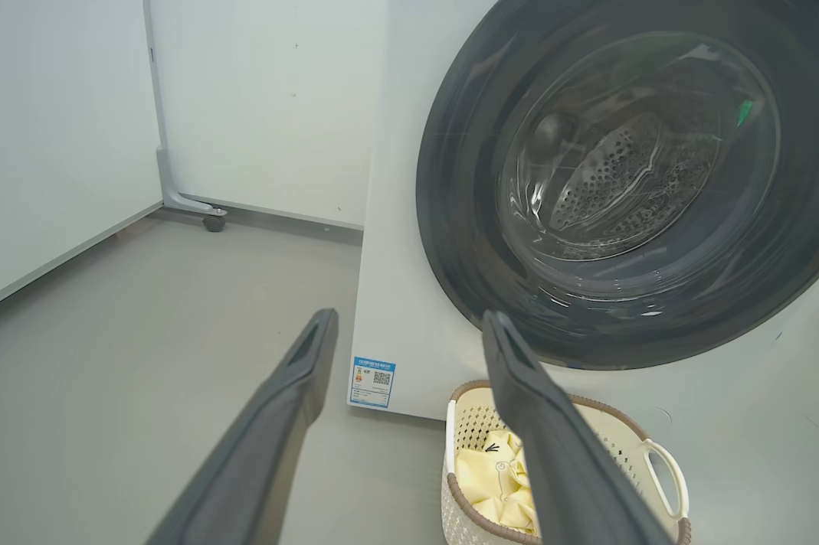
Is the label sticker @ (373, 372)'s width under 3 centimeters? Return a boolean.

false

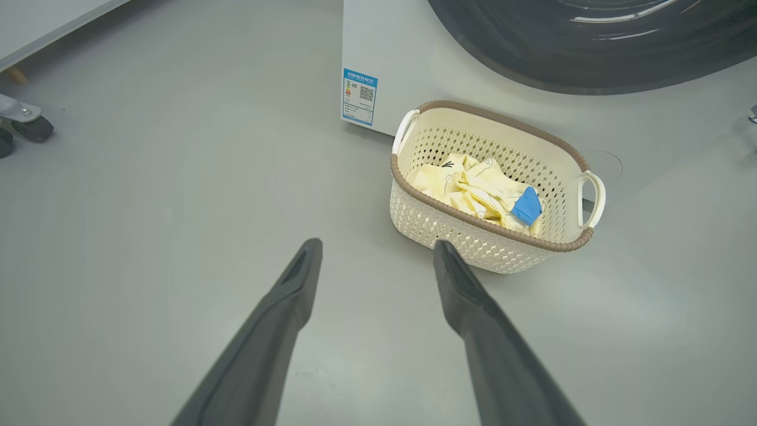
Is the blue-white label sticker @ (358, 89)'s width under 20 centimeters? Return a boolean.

true

